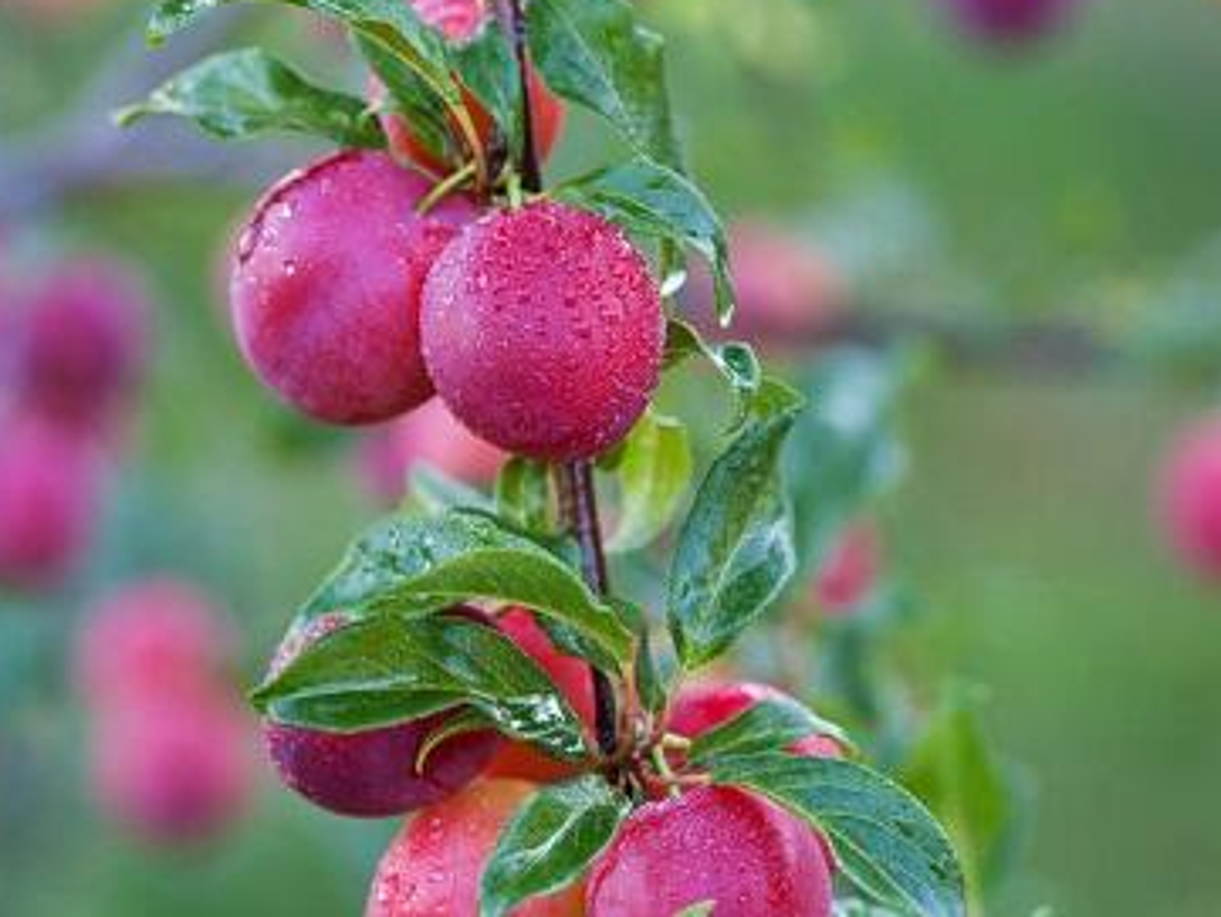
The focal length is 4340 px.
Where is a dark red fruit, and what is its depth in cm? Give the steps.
Location: (339, 285)
Edge pixels: (323, 417), (360, 153)
Apparent span = sqrt((360 - 323)**2 + (417 - 153)**2) = 267 px
Physical span ~ 4.1 cm
Depth = focal length * physical span / apparent span = 4340 * 4.1 / 267 = 66.6 cm
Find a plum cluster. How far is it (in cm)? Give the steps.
Location: (448, 296)
Edge pixels: (245, 228), (657, 363)
Apparent span = sqrt((657 - 245)**2 + (363 - 228)**2) = 434 px
Physical span ~ 6.4 cm
Depth = focal length * physical span / apparent span = 4340 * 6.4 / 434 = 64.0 cm
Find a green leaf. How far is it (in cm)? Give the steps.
Location: (421, 681)
Edge pixels: (255, 691), (566, 702)
Apparent span = sqrt((566 - 255)**2 + (702 - 691)**2) = 311 px
Physical span ~ 4.6 cm
Depth = focal length * physical span / apparent span = 4340 * 4.6 / 311 = 64.2 cm
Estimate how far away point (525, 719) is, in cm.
64.7
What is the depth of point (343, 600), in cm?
64.3
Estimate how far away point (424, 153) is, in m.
0.678
